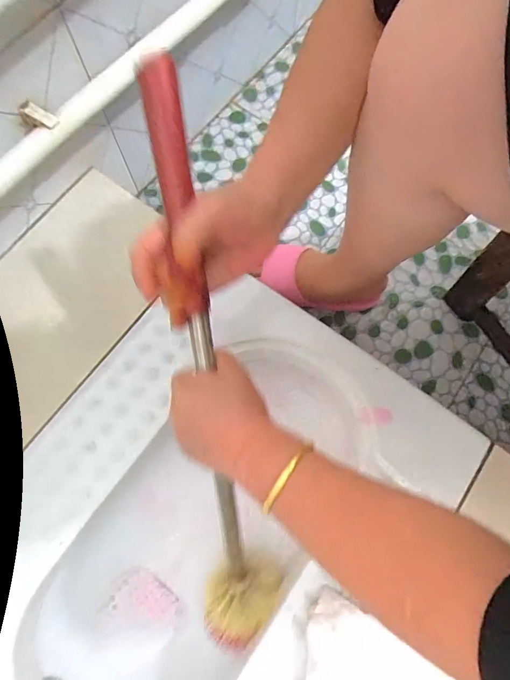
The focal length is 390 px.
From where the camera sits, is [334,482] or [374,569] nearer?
[374,569]

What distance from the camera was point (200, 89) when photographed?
662 mm

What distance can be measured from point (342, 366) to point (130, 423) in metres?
0.262

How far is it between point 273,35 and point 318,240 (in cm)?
41.7

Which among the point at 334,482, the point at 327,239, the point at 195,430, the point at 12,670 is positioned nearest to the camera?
the point at 334,482

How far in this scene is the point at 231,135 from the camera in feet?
2.374

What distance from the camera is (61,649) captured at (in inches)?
20.12

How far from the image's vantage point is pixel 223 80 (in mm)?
685

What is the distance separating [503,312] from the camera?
0.650m

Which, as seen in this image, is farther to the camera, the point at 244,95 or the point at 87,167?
the point at 244,95

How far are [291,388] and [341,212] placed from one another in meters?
0.369

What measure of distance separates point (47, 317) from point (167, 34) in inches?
14.51

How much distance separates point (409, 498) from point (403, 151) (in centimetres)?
23.3

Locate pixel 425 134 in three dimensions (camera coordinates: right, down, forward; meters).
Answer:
(0.105, -0.126, 0.242)

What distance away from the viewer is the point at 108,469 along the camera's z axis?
444mm

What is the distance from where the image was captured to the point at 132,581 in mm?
559

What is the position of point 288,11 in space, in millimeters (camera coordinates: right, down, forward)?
(61, -606, 729)

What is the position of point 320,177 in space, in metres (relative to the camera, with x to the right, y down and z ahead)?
(0.055, -0.138, 0.334)

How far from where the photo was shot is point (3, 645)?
0.406 metres

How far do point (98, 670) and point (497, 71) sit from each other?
2.373ft

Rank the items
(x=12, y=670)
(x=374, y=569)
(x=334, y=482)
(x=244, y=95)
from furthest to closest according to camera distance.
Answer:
(x=244, y=95) → (x=12, y=670) → (x=334, y=482) → (x=374, y=569)

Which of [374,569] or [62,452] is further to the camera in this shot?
[62,452]

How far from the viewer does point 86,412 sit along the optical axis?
45.1 centimetres
